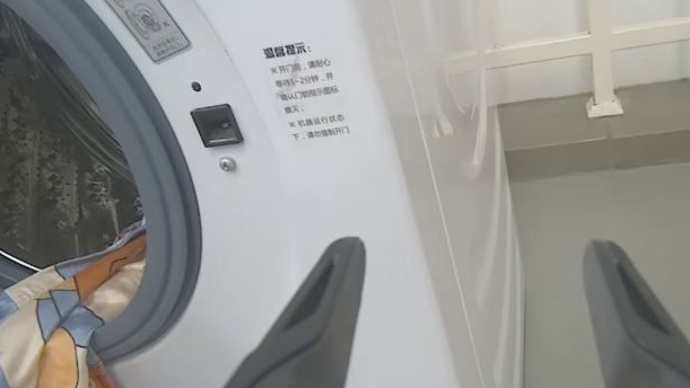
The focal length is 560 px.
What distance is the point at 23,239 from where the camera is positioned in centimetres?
68.3

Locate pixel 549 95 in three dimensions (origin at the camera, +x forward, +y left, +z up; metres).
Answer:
(1.182, -0.453, 0.223)

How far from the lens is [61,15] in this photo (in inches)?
11.97

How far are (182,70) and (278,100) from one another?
61 millimetres

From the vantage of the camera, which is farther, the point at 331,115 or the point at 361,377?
the point at 361,377

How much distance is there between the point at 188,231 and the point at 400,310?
0.449ft

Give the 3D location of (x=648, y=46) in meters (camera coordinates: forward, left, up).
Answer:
(1.063, -0.627, 0.311)

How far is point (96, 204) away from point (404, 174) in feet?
1.950

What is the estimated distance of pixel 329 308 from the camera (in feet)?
0.299

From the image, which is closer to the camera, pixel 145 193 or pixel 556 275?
pixel 145 193

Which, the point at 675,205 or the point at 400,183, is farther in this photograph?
the point at 675,205

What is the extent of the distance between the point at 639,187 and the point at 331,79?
0.889 metres

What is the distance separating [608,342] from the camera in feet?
0.270

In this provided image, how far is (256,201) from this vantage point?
12.90 inches

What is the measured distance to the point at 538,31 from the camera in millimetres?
1082

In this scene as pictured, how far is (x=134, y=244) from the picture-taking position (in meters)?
0.509

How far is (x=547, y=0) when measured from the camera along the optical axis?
1048 millimetres

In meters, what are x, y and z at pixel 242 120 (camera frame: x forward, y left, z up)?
(0.304, 0.051, 0.038)

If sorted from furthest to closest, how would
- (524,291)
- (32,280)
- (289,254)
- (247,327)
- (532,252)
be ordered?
(532,252)
(524,291)
(32,280)
(247,327)
(289,254)

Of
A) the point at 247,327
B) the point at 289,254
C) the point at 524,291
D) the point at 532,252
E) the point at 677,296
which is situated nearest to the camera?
the point at 289,254

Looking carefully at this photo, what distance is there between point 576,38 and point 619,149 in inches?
9.43

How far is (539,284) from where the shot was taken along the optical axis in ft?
2.636

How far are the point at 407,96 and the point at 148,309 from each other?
0.758 feet
